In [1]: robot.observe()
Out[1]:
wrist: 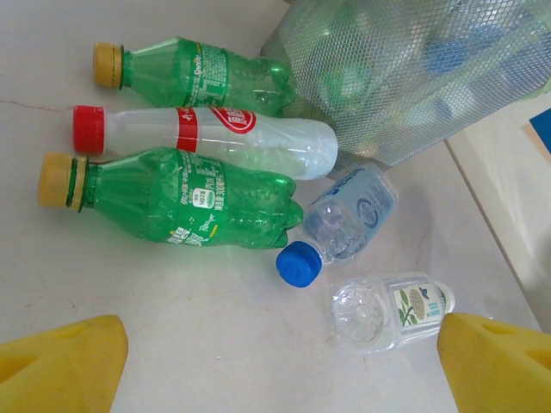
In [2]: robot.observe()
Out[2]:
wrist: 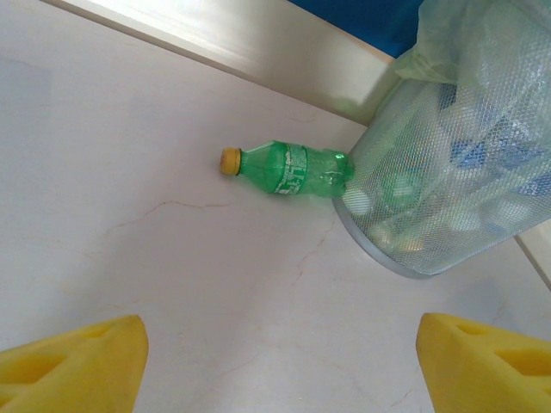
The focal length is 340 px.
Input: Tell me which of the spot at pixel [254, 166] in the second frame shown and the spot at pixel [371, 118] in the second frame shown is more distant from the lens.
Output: I think the spot at pixel [371, 118] in the second frame shown.
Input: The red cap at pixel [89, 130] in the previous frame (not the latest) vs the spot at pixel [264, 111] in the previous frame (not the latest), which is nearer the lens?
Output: The red cap at pixel [89, 130] in the previous frame (not the latest) is closest.
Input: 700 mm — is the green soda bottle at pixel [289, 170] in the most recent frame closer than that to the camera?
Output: yes
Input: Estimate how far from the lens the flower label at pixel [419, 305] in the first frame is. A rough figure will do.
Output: It's about 271 mm away.
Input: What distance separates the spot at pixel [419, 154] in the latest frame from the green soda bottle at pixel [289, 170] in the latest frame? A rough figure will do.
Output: About 139 mm.
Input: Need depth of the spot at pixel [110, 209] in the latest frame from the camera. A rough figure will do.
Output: Roughly 299 mm.
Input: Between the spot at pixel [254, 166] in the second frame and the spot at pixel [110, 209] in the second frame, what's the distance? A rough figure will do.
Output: I get 156 mm.
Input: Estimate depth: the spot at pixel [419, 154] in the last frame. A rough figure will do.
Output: 354 mm from the camera.
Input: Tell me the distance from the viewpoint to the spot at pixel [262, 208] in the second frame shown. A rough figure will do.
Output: Roughly 392 mm.
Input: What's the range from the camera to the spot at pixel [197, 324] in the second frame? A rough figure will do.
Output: Maybe 274 mm.
